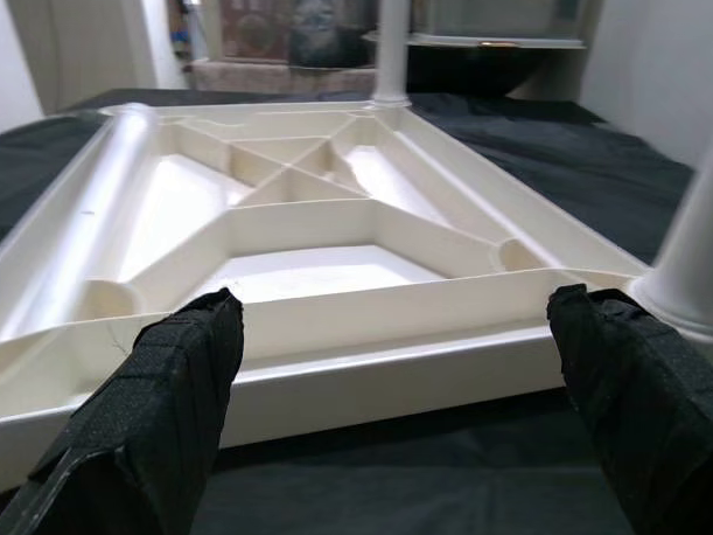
1. the depth at the spot at (658, 359)? Write numbers in words.
Seven centimetres.
2. How far is the spot at (567, 367) from where the picture was taken? Write numbers in words.
Ten centimetres.
3. What's the distance from my viewpoint to the spot at (214, 408)? Write numbers in words.
Nine centimetres.
4. Estimate the camera's range to the spot at (406, 449). Write numbers in words.
Eighteen centimetres.
